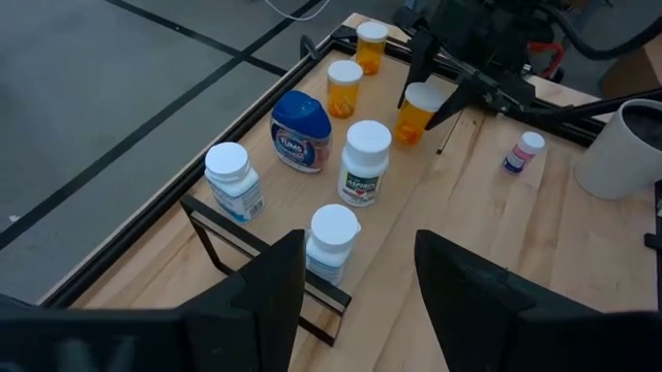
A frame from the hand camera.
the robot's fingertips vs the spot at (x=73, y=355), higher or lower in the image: Higher.
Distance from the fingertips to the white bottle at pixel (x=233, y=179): 8.9 inches.
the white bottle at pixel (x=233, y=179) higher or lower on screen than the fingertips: Higher.
